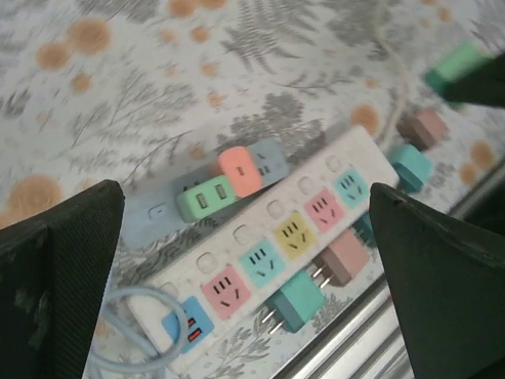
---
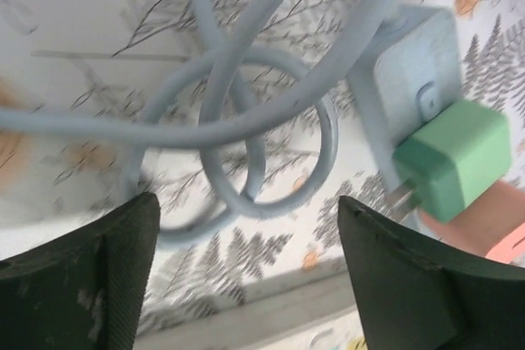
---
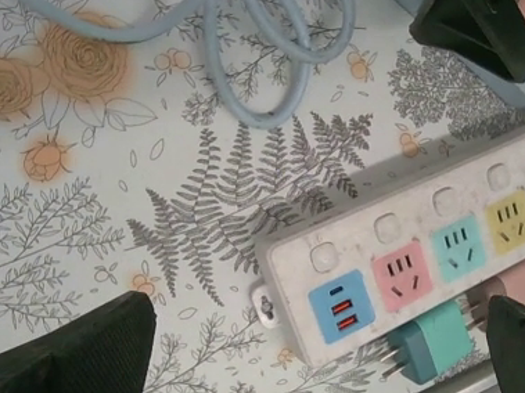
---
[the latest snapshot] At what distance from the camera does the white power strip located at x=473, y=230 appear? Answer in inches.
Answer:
13.3 inches
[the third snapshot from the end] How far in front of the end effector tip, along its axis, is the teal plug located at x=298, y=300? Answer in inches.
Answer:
1.8 inches
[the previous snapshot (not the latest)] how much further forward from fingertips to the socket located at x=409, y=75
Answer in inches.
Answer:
1.8 inches
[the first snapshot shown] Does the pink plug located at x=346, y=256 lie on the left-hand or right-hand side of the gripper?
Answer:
Right
